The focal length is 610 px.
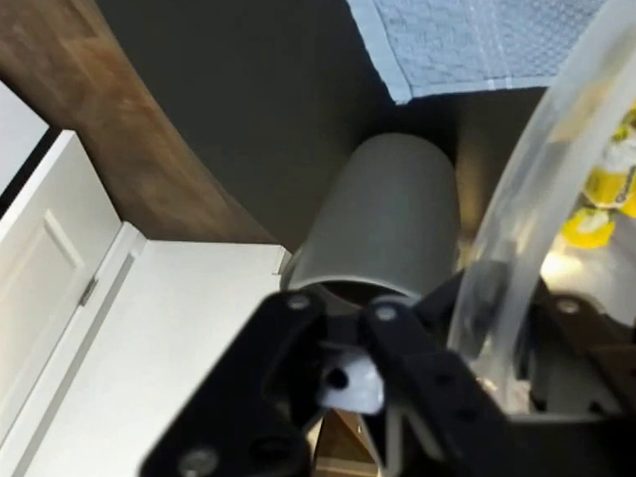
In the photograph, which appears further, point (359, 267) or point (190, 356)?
point (190, 356)

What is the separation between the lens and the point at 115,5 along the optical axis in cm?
33.2

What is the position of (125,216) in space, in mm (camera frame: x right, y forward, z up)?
(-648, 2158, 76)

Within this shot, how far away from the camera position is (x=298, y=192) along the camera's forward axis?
0.430 metres

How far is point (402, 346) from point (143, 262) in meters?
2.116

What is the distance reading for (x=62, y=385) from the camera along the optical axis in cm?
185.1

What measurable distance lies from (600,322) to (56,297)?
1908 mm

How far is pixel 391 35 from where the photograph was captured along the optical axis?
0.294 metres

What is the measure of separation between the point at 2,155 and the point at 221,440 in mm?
1798

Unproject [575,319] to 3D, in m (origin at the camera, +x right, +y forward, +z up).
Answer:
(0.052, 0.117, -0.016)

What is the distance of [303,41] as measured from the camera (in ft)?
1.033

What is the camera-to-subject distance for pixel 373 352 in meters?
0.118

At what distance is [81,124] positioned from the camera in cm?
179.6

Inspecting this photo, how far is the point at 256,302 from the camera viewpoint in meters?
1.909

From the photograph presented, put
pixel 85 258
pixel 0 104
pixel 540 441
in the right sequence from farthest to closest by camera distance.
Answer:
pixel 85 258 > pixel 0 104 > pixel 540 441

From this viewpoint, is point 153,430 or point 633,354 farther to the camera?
point 153,430

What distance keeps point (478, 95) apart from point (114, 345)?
1812 mm

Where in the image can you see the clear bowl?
[577, 112]
